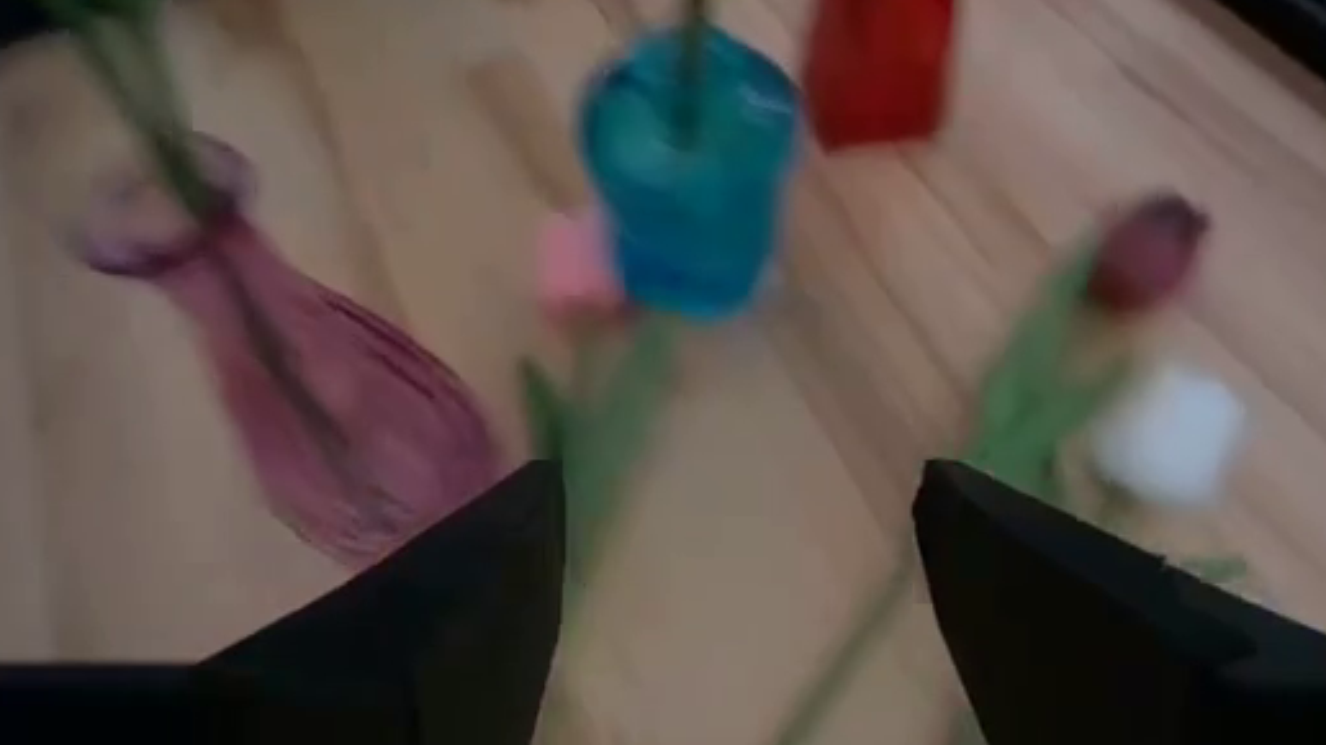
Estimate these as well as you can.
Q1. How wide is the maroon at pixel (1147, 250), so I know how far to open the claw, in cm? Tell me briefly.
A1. 3.2cm or so.

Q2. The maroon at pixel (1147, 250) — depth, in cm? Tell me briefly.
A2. Close to 27.6cm.

